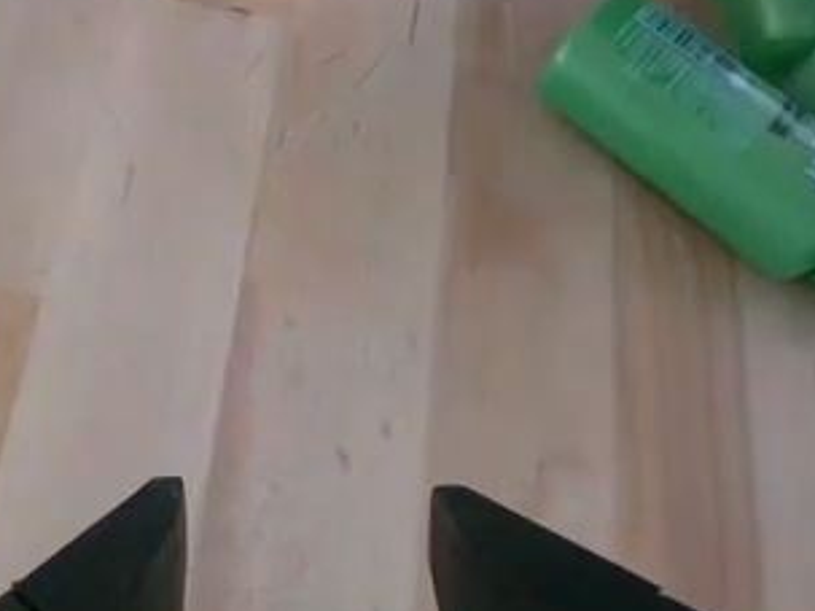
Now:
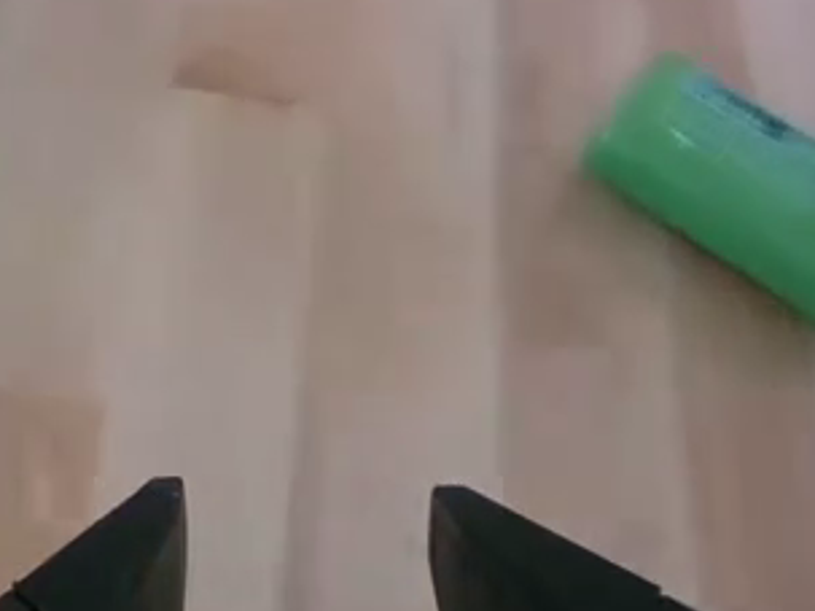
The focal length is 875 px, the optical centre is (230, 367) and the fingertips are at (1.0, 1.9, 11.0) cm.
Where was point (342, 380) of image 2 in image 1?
[285, 292]
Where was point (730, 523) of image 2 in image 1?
[650, 452]
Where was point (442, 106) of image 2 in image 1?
[403, 25]
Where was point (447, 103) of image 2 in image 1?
[409, 22]
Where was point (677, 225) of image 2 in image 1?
[621, 157]
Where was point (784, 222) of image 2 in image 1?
[722, 159]
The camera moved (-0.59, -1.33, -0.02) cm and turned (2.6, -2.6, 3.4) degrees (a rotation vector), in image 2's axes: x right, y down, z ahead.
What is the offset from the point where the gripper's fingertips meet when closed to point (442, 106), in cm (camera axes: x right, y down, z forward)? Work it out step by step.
Match in image 1: (403, 25)
Lens distortion: small
Without the rotation = (403, 25) rotated by (-2.6, 2.6, -3.4) degrees = (422, 56)
Disparity in y = 56 - 106 = -50 px
Pixels from centre = 56 - 367 = -311 px
Depth = (focal length · move down - pixels from centre · move ahead) / disparity = (875 · (-1.33) - (-311) · (-0.02)) / (-50) = (-1163.75 - 6.22) / (-50) = -1169.97 / (-50) = 23.4 cm
Right of the camera = (x - centre x) · depth / focal length = (442 - 230) · 23.4 / 875 = 5.7 cm
Down from the camera = (y - centre y) · depth / focal length = (106 - 367) · 23.4 / 875 = -7.0 cm
Offset = (right, down, depth) - fingertips = (5.7, -7.0, 23.4) - (1.0, 1.9, 11.0) = (4.7, -8.9, 12.4) cm
Is that point where the fingertips would close? no
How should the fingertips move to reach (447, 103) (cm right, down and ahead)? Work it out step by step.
Match in image 1: (409, 22)
Lens distortion: small
Without the rotation = (409, 22) rotated by (-2.6, 2.6, -3.4) degrees = (428, 53)
Disparity in y = 53 - 103 = -50 px
Pixels from centre = 53 - 367 = -314 px
Depth = (focal length · move down - pixels from centre · move ahead) / disparity = (875 · (-1.33) - (-314) · (-0.02)) / (-50) = (-1163.75 - 6.28) / (-50) = -1170.03 / (-50) = 23.4 cm
Right of the camera = (x - centre x) · depth / focal length = (447 - 230) · 23.4 / 875 = 5.8 cm
Down from the camera = (y - centre y) · depth / focal length = (103 - 367) · 23.4 / 875 = -7.1 cm
Offset = (right, down, depth) - fingertips = (5.8, -7.1, 23.4) - (1.0, 1.9, 11.0) = (4.8, -9.0, 12.4) cm
Is that point where the fingertips would close? no
